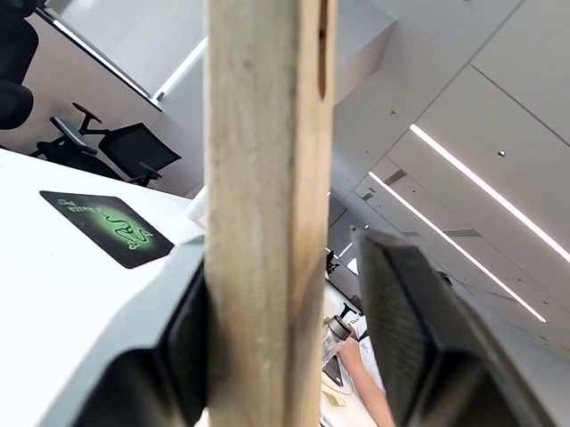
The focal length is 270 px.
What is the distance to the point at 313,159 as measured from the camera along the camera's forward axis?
0.07 metres

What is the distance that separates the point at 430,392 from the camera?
58mm

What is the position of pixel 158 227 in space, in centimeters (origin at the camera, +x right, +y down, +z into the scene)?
(-42.4, 0.2, 87.5)

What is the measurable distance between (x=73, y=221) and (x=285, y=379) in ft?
2.20

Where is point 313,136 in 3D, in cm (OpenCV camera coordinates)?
(0.6, -2.2, 6.6)

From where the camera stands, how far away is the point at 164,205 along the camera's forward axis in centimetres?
110.2

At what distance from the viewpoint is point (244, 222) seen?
6.0cm

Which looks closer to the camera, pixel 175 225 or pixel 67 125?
pixel 175 225

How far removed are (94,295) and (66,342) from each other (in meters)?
0.11

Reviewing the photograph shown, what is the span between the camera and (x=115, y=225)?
679mm

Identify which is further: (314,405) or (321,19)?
(314,405)

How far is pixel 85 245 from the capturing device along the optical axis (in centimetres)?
52.6

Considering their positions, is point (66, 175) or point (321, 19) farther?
point (66, 175)

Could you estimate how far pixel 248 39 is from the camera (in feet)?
0.19

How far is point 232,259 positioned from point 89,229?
666 mm

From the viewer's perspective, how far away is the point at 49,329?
13.18 inches

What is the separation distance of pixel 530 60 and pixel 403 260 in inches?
97.28

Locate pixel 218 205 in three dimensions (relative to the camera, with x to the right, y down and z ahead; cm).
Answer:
(-1.6, -0.5, 6.2)

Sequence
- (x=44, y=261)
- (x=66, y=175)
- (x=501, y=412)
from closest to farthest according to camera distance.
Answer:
(x=501, y=412) < (x=44, y=261) < (x=66, y=175)

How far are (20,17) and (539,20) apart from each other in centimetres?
265.9

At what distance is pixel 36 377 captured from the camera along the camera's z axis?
27.8cm

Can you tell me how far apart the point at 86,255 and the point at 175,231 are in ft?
1.49

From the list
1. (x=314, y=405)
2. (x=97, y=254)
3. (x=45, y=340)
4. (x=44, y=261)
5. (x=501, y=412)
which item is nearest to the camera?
(x=501, y=412)
